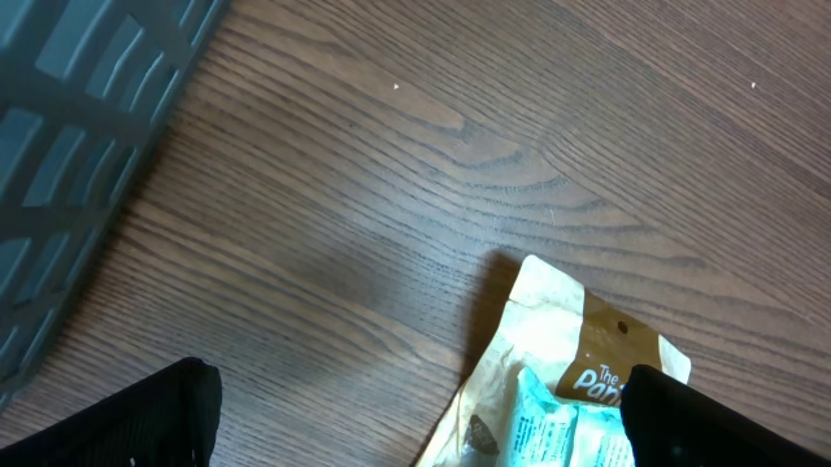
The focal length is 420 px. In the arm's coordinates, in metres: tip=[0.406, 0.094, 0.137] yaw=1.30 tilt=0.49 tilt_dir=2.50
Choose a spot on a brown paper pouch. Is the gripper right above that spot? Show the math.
Brown paper pouch: at (570, 330)
Going straight down, the gripper lands at: (366, 292)
Error right in the image ≈ 0.103 m
Error up in the image ≈ -0.016 m
Image right, in the arm's axes = (cos(yaw), sin(yaw)) = (cos(1.30), sin(1.30)) = (0.267, 0.964)
Image up, in the arm's axes = (-sin(yaw), cos(yaw)) = (-0.964, 0.267)
Move = error right · image right + error up · image up = 0.103 · (0.267, 0.964) + (-0.016) · (-0.964, 0.267) = (0.043, 0.095) m
New position = tip + move = (0.406, 0.094) + (0.043, 0.095) = (0.449, 0.189) m
Distance to move = √(0.043² + 0.095²) = 0.104 m
Lined up (within 0.02 m)? 0.104 ≥ 0.02, so no
